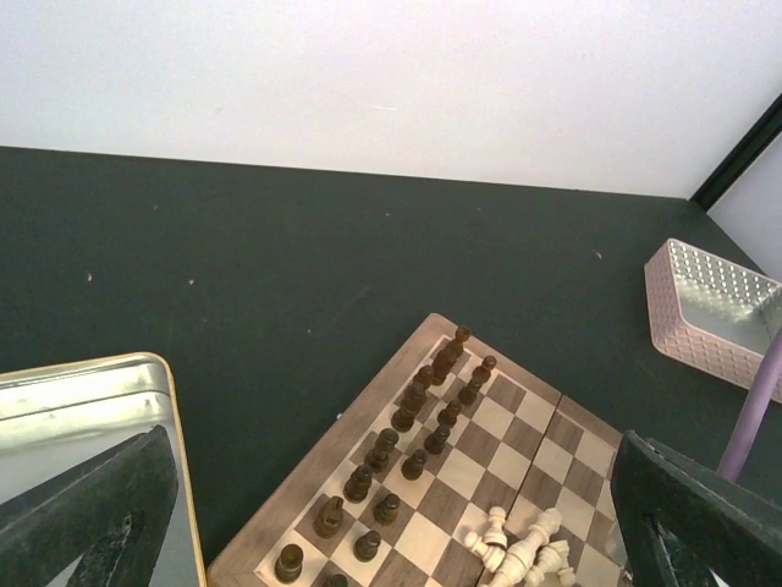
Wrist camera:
Find the offset of the pale pawn located at (493, 555) from the fingertip point, expressed in the gripper frame. Measure in cm. Answer: 6.4 right, 22.0 down, 13.9 forward
What lateral offset separates the board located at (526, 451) from the gripper's fingertips (cm)? Answer: 10.5 right
In gripper-forward terms, how far away is the board from the tips (cm)? Digits only. Answer: 22.7
